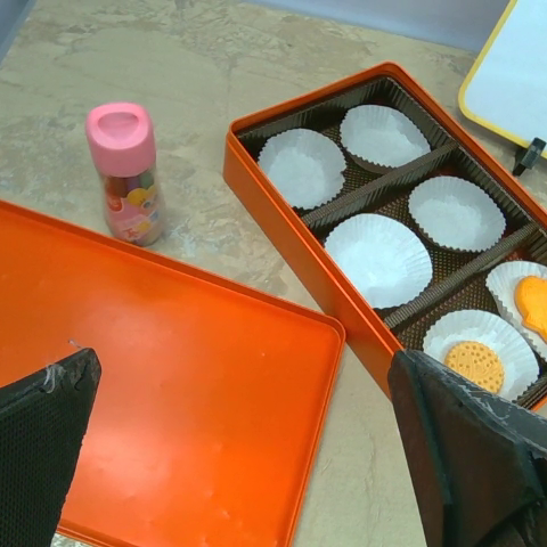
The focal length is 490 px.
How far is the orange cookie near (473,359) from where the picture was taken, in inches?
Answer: Roughly 15.4 in from the viewpoint.
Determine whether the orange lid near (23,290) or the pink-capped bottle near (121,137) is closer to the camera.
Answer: the pink-capped bottle
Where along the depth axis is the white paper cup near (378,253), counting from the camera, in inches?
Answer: 16.9 in from the camera.
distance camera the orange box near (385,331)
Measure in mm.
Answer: The orange box near (385,331) sits about 341 mm away.
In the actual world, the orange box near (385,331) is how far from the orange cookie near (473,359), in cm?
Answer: Looks like 10.0 cm.
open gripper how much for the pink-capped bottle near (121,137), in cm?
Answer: That'd be about 3.7 cm.
